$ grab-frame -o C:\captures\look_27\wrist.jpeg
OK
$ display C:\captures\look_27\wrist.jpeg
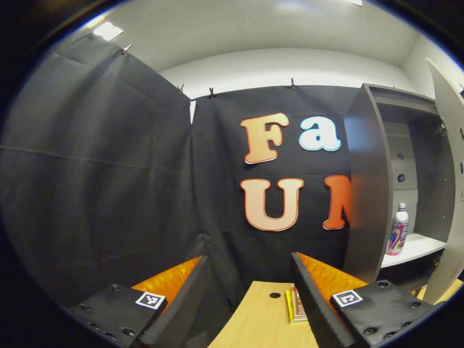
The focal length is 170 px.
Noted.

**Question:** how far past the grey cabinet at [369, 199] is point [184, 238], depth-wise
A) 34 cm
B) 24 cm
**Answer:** A

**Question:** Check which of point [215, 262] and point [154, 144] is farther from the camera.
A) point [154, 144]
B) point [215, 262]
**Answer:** B

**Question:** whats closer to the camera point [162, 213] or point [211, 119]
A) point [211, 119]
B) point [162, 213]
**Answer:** B

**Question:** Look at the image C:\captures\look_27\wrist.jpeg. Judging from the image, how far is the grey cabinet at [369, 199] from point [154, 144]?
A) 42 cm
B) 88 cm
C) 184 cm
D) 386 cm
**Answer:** B

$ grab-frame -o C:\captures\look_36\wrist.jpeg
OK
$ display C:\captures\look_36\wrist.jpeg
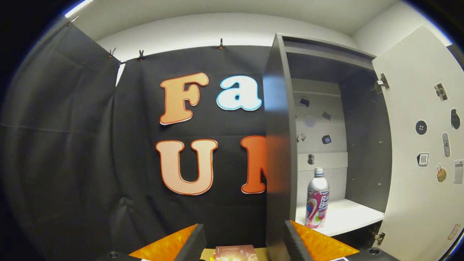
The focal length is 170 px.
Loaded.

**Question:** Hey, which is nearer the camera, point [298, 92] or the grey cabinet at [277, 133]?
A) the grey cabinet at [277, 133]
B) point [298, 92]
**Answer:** A

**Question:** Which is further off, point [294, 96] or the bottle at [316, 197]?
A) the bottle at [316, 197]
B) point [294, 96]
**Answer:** B

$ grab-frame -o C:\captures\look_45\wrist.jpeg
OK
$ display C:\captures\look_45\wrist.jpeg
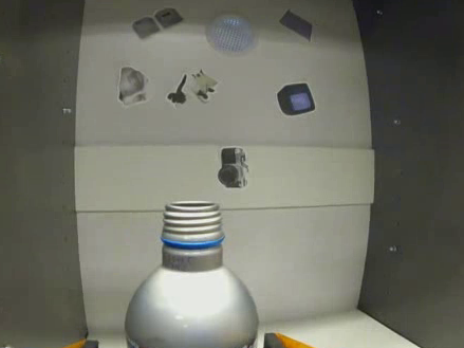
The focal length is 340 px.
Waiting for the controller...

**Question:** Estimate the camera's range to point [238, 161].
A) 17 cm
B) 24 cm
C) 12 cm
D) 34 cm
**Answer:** D

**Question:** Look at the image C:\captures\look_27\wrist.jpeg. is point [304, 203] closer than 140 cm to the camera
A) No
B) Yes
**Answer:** B

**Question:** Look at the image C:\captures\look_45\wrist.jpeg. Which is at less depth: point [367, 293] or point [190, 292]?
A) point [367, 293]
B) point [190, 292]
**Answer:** B

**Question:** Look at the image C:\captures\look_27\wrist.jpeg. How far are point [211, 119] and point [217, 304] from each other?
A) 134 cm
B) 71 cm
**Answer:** A

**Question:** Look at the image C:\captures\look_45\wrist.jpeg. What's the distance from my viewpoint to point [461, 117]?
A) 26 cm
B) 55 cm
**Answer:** A

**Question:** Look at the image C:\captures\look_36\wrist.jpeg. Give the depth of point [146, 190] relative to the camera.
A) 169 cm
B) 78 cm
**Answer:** B

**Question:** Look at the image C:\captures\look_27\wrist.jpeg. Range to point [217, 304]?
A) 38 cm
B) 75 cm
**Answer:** B

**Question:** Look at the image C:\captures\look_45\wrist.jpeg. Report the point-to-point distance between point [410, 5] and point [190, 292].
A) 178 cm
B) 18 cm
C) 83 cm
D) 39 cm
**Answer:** D

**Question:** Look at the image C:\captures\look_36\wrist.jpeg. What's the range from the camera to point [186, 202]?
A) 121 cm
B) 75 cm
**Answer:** B

